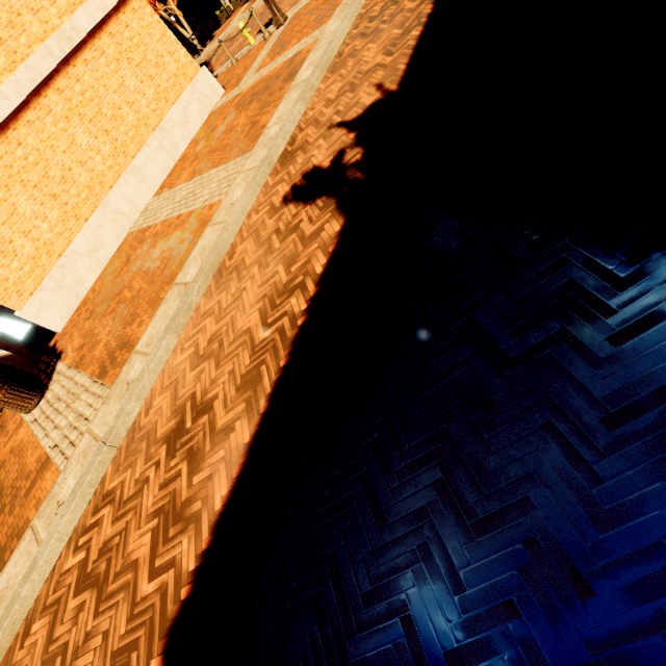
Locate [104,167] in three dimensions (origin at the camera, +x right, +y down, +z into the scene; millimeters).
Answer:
(-6190, -4498, 9023)

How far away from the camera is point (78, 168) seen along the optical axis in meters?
8.60

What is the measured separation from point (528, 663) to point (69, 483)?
5.16 m

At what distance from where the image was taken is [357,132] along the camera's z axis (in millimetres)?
4746

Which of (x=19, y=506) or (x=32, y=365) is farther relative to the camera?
(x=32, y=365)

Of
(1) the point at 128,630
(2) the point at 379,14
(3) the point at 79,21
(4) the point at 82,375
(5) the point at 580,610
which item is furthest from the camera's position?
(3) the point at 79,21

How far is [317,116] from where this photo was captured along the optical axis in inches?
232

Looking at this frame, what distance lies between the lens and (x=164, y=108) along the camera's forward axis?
10094mm

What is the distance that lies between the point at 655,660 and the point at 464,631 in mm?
719

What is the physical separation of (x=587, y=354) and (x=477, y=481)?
3.14 feet

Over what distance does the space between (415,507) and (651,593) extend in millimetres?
1037

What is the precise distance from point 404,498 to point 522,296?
155 centimetres

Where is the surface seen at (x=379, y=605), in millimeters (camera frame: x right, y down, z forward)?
(262, 1541, 1886)

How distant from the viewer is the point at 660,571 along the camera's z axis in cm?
138

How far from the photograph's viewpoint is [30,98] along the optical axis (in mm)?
7836

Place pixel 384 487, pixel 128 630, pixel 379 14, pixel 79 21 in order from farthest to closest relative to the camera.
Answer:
1. pixel 79 21
2. pixel 379 14
3. pixel 128 630
4. pixel 384 487

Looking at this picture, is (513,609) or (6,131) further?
(6,131)

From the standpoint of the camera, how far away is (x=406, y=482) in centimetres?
212

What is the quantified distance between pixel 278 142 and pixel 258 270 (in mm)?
2988

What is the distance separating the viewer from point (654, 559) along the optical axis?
55.4 inches

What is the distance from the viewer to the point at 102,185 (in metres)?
9.02

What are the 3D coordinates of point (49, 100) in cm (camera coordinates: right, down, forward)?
(-689, -565, 809)

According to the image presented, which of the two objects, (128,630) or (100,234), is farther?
(100,234)
